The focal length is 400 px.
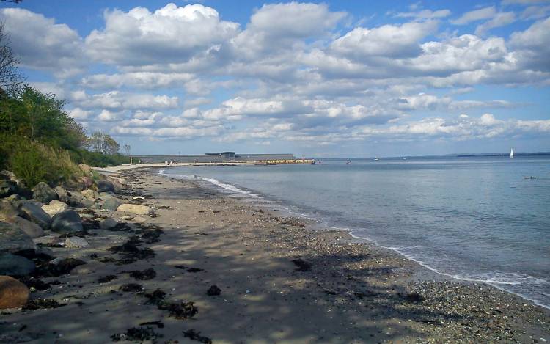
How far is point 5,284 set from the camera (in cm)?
741

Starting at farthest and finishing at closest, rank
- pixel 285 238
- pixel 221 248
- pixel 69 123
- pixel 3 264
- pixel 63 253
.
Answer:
pixel 69 123 > pixel 285 238 > pixel 221 248 > pixel 63 253 > pixel 3 264

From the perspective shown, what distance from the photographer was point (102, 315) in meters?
7.39

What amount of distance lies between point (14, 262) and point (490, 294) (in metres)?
11.8

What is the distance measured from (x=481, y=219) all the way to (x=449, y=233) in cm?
625

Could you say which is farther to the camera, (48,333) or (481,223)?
(481,223)

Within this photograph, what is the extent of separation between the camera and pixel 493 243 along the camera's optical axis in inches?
698

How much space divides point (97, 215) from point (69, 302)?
12.6 meters

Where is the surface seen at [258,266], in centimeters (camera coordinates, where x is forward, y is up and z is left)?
(1219, -291, 51)

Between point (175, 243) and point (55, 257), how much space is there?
15.6 feet

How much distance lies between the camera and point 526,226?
22250mm

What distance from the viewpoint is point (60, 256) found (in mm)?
11039

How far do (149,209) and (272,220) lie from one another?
7322 millimetres

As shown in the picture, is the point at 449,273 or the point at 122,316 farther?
the point at 449,273

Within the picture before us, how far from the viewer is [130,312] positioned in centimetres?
764

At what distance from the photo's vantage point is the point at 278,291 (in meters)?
9.81

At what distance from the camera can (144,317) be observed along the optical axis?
7438 millimetres

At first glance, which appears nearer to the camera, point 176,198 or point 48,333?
point 48,333

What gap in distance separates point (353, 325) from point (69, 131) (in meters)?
51.3

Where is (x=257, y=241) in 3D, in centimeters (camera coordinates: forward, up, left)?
(1627, -286, 74)

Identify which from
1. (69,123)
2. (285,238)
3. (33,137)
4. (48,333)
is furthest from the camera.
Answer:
(69,123)

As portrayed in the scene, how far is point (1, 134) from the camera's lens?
25.6 metres

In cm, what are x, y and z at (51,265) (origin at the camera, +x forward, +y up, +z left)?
(988, -233, 558)
